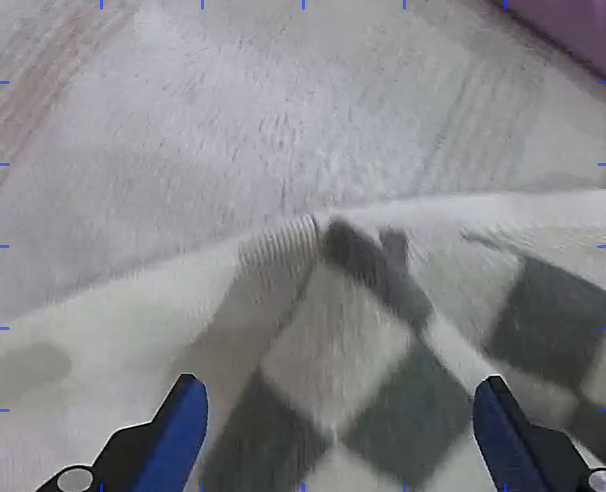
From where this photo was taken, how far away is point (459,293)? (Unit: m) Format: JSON {"estimate_m": 0.205}
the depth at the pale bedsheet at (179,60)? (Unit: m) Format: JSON {"estimate_m": 0.222}
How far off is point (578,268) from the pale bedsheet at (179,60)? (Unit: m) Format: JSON {"estimate_m": 0.217}
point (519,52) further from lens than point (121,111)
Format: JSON {"estimate": true}
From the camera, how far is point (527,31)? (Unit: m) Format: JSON {"estimate_m": 0.267}
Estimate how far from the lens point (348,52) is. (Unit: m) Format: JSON {"estimate_m": 0.238}
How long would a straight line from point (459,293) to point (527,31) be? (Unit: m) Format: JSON {"estimate_m": 0.183}
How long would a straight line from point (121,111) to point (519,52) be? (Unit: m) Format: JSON {"estimate_m": 0.226}
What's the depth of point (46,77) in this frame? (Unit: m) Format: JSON {"estimate_m": 0.211}
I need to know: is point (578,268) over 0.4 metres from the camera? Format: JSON {"estimate": false}
